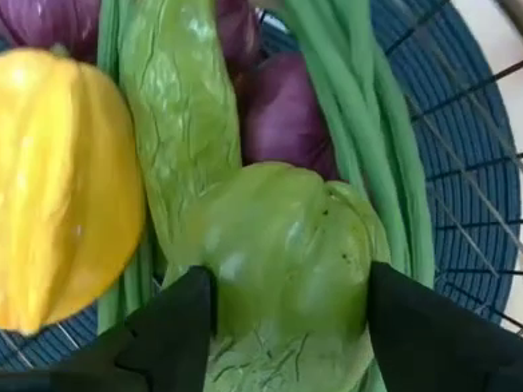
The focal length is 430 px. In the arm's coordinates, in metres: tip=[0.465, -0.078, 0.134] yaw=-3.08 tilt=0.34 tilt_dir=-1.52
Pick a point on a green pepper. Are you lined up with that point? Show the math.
Green pepper: at (281, 254)
Going straight down, the gripper lands at: (286, 285)
Offset right in the image: about -0.002 m
Offset up in the image: about 0.009 m
Image right, in the arm's axes = (cos(yaw), sin(yaw)) = (cos(-3.08), sin(-3.08)) = (-0.998, -0.062)
Image up, in the arm's axes = (-sin(yaw), cos(yaw)) = (0.062, -0.998)
Move = offset right * image right + offset up * image up = -0.002 * (-0.998, -0.062) + 0.009 * (0.062, -0.998) = (0.003, -0.009) m
New position = tip + move = (0.465, -0.078) + (0.003, -0.009) = (0.468, -0.087) m
Length of the move = sqrt(0.003^2 + (-0.009)^2) = 0.009 m
Lined up (within 0.02 m)? 0.009 < 0.02, so yes
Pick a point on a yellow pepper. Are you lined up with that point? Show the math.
Yellow pepper: at (28, 185)
Going straight down, the gripper lands at: (286, 285)
Offset right in the image: about -0.078 m
Offset up in the image: about 0.026 m
Image right, in the arm's axes = (cos(yaw), sin(yaw)) = (cos(-3.08), sin(-3.08)) = (-0.998, -0.062)
Image up, in the arm's axes = (-sin(yaw), cos(yaw)) = (0.062, -0.998)
Move = offset right * image right + offset up * image up = -0.078 * (-0.998, -0.062) + 0.026 * (0.062, -0.998) = (0.079, -0.021) m
New position = tip + move = (0.465, -0.078) + (0.079, -0.021) = (0.544, -0.099) m
Length of the move = sqrt(0.079^2 + (-0.021)^2) = 0.082 m
Lined up (within 0.02 m)? 0.082 >= 0.02, so no
